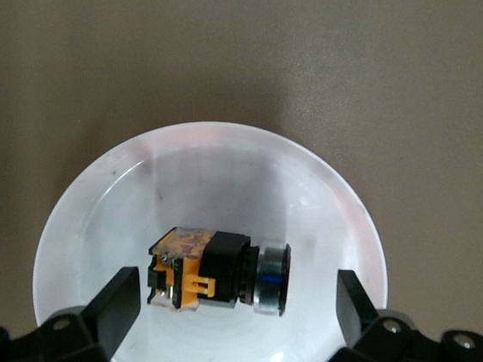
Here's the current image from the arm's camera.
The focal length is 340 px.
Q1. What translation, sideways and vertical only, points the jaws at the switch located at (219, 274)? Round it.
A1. Left by 1 cm and up by 1 cm

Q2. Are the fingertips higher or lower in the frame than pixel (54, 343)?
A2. Higher

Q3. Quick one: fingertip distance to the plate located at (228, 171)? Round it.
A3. 6 cm

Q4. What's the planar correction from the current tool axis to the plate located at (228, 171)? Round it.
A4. Left by 1 cm and up by 5 cm

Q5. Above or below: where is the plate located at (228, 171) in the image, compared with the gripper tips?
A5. Above

